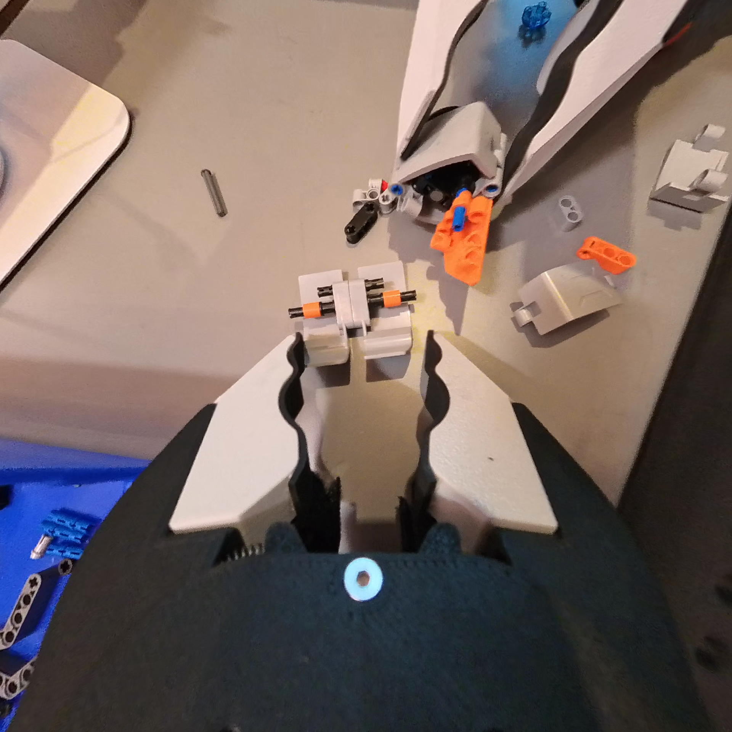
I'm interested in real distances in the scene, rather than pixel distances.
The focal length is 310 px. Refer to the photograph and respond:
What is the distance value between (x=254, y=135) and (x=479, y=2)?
0.146 metres

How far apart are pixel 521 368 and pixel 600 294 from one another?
4.5 cm

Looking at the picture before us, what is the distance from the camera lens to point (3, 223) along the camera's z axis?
0.196 meters

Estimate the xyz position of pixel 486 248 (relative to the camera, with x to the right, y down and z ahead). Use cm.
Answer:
(6.3, -6.2, 16.1)

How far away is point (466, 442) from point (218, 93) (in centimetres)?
26.5

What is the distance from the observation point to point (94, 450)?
0.534 ft

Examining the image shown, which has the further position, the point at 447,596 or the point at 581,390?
the point at 581,390

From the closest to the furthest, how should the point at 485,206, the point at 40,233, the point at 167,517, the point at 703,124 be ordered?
the point at 167,517, the point at 485,206, the point at 703,124, the point at 40,233

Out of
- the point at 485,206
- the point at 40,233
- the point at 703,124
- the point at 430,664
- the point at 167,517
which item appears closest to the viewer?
the point at 430,664

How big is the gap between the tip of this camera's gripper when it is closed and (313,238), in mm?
67

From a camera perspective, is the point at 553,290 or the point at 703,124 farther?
the point at 703,124

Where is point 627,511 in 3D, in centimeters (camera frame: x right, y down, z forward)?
(10.7, 5.9, 12.5)

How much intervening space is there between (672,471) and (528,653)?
0.125 m

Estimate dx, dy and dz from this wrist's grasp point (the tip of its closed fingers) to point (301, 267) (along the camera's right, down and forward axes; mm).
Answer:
(-36, -40, 19)

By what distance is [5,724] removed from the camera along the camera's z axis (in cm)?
13.7

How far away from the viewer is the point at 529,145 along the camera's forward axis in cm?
11.7

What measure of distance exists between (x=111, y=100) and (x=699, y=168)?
35.0 centimetres

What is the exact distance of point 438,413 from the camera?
0.101 meters

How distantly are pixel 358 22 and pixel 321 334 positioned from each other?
21.4cm

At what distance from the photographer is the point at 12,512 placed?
0.520 feet

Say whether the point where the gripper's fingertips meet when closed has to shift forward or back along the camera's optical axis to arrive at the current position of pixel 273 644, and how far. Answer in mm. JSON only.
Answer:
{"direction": "back", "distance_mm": 109}

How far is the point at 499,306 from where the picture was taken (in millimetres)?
154

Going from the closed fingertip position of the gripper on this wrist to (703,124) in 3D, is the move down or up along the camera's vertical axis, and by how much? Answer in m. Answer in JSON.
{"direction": "up", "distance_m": 0.110}

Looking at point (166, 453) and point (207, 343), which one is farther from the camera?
point (207, 343)

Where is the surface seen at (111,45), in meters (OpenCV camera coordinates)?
(-0.184, -0.232, 0.222)

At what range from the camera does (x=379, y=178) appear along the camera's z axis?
176mm

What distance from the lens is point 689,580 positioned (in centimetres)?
10.8
